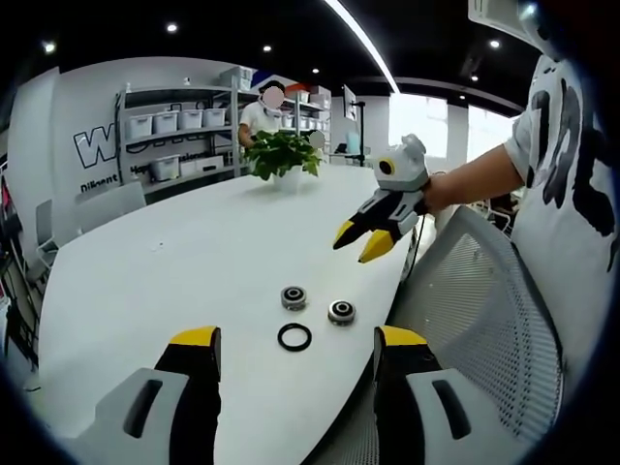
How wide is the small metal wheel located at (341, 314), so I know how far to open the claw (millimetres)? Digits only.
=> 39
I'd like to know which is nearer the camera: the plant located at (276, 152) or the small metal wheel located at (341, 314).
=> small metal wheel
